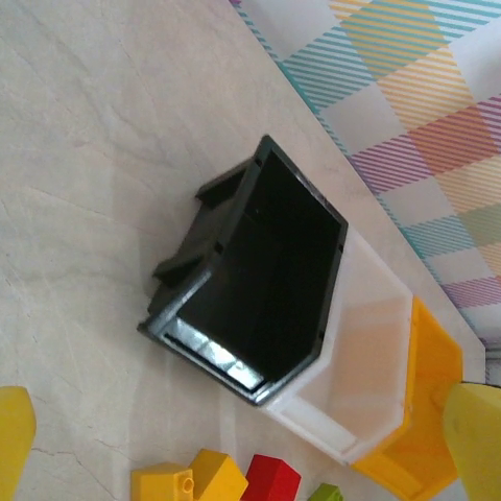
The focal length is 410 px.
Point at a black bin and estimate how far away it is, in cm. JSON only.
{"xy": [241, 303], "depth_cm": 38.1}
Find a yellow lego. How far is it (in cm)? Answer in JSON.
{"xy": [220, 480], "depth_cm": 29.4}
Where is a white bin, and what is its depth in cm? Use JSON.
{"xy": [346, 404], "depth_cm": 40.9}
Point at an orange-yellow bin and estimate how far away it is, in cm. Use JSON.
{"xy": [410, 463], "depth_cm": 40.8}
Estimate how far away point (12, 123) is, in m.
0.271
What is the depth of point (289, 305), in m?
0.360
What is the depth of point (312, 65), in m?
0.525
